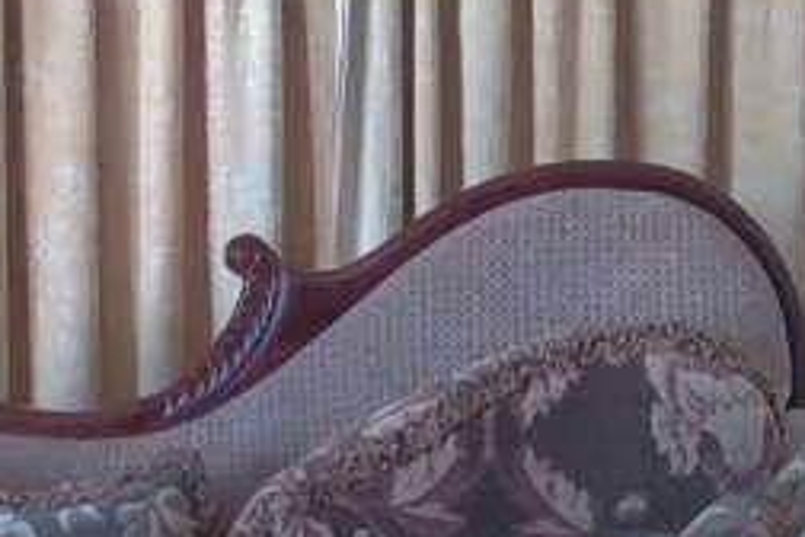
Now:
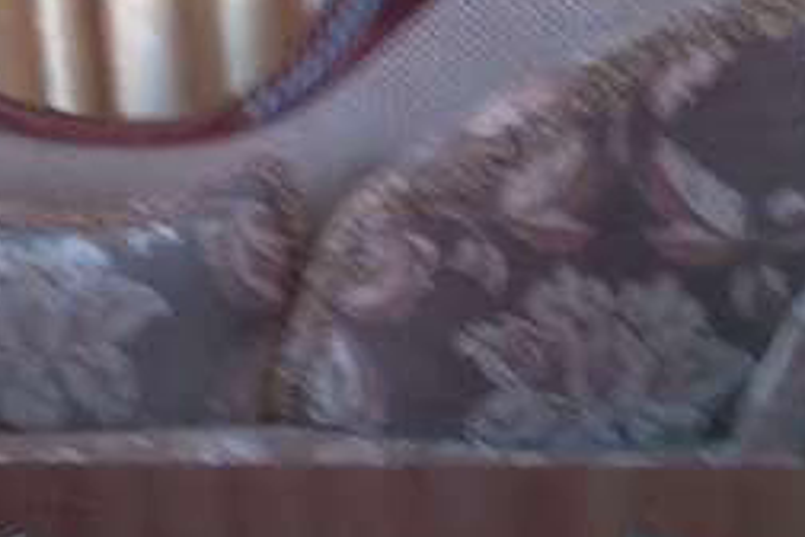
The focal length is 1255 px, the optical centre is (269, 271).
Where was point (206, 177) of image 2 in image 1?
[126, 464]
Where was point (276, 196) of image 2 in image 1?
[189, 483]
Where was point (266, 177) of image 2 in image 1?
[182, 465]
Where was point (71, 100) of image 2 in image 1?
out of view
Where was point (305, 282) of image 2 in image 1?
out of view
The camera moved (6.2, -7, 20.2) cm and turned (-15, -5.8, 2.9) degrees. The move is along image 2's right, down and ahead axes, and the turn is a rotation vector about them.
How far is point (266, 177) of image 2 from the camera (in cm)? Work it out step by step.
In image 1: (182, 465)
Lens distortion: small
Without the rotation = (182, 465) rotated by (15, 5.8, -2.9) degrees = (312, 135)
Parallax in x = 312 - 266 = 46 px
Pixels from centre = 312 - 269 = 43 px
Depth = (focal length * move right - pixels from centre * move ahead) / parallax = (1255 * 6.2 - 43 * 20.2) / 46 = (7781 - 868.6) / 46 = 6912.4 / 46 = 150.3 cm
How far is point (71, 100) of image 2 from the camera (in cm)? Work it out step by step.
In image 1: out of view, so can't triangulate
Depth: about 225.7 cm
